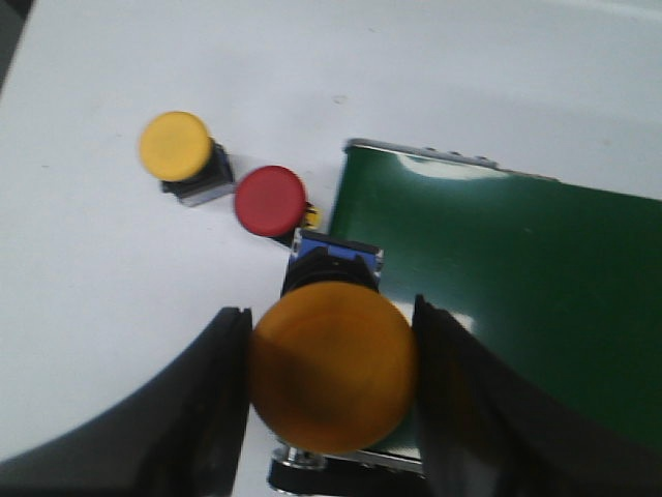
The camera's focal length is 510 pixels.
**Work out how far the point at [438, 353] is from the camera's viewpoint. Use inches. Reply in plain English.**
Measured from the camera, the point at [438, 353] is 4.2 inches away.

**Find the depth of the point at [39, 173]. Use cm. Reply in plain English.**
The point at [39, 173] appears at a camera distance of 34.7 centimeters.

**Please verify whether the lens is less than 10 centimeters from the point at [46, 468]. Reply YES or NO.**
YES.

